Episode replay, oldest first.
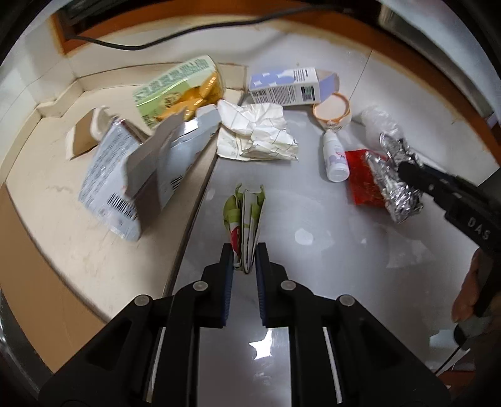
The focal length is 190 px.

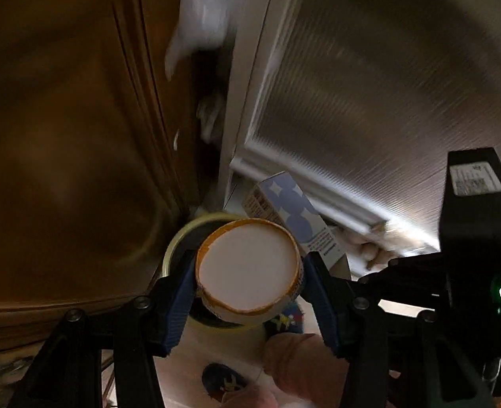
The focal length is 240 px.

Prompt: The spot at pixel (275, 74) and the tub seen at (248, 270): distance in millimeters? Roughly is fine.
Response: about 186 mm

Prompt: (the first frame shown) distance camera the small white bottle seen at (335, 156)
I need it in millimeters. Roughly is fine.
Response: about 201 mm

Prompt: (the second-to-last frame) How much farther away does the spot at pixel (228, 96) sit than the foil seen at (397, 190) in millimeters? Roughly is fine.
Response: about 117 mm

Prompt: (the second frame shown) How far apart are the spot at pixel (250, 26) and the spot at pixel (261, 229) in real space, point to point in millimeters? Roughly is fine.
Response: about 163 mm

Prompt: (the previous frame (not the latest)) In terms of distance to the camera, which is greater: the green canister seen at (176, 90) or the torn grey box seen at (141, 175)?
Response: the green canister

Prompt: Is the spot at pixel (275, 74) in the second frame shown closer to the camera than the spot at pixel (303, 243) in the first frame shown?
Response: nope

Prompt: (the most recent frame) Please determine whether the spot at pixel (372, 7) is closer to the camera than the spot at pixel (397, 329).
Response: nope

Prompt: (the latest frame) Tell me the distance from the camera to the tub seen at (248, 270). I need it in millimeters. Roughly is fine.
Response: about 109 mm

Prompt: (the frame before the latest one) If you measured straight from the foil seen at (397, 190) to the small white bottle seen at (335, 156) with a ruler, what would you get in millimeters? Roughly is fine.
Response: about 88 mm

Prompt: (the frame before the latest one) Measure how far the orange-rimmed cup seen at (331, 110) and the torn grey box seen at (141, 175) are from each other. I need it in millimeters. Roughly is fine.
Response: about 238 mm

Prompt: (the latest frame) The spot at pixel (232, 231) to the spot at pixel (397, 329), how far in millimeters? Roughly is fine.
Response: about 88 mm

